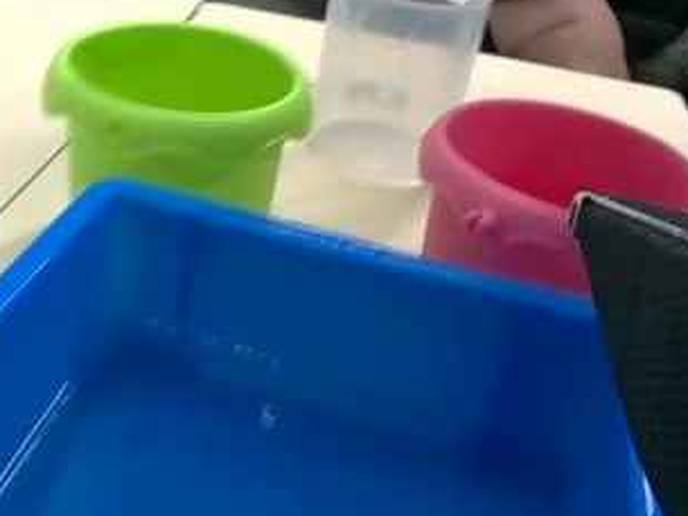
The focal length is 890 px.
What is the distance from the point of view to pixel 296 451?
315 millimetres

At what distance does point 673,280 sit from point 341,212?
0.407 metres

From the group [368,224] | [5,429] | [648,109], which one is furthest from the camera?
[648,109]

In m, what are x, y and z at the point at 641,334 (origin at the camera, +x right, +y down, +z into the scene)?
(0.029, 0.007, 0.092)

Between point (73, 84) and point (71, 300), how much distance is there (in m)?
0.101

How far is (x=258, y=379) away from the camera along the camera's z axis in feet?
1.030

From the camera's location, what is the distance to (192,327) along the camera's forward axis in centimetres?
31.2

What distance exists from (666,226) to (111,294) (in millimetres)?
248

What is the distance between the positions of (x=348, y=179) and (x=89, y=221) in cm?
25.1

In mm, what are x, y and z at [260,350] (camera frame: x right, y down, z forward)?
(-30, 32, 310)

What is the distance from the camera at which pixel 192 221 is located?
0.299 metres

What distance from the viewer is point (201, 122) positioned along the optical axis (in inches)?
13.33

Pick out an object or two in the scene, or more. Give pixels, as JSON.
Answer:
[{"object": "clear cup", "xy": [398, 64]}]

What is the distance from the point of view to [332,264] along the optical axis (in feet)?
0.968

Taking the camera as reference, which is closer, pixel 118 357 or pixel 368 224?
pixel 118 357

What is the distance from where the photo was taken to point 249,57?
42.2 cm

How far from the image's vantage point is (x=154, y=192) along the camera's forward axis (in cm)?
30.5

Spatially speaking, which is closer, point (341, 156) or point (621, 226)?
point (621, 226)
